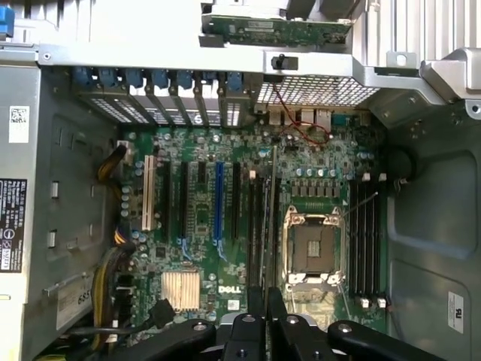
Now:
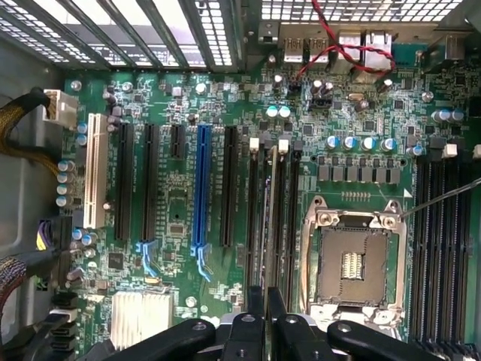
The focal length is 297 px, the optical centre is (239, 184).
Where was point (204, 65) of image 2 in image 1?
[219, 124]
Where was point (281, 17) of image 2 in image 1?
[268, 102]
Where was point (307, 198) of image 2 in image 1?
[285, 207]
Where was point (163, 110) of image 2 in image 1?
[191, 152]
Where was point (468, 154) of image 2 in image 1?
[377, 179]
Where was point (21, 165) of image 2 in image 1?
[104, 190]
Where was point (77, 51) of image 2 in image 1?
[140, 116]
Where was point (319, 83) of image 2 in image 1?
[290, 137]
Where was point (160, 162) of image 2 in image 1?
[190, 186]
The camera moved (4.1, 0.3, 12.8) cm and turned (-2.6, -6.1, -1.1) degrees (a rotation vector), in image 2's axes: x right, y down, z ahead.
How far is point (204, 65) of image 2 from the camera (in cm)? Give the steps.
In image 1: (219, 124)
Lens distortion: small
Without the rotation = (219, 124) rotated by (2.6, 6.1, 1.1) degrees = (252, 110)
Shift in x = 252 - 204 = 48 px
Pixels from centre = 252 - 239 = 13 px
Depth = (focal length * move right - pixels from centre * move ahead) / shift = (297 * 4.1 - 13 * 12.8) / 48 = (1217.7 - 166.4) / 48 = 1051.3 / 48 = 21.9 cm
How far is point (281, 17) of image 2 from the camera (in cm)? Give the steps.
In image 1: (268, 102)
Lens distortion: small
Without the rotation = (268, 102) rotated by (2.6, 6.1, 1.1) degrees = (303, 87)
Shift in y = 87 - 17 = 70 px
Pixels from centre = 87 - 184 = -97 px
Depth = (focal length * move down - pixels from centre * move ahead) / shift = (297 * 0.3 - (-97) * 12.8) / 70 = (89.1 - (-1241.6)) / 70 = 1330.7 / 70 = 19.0 cm
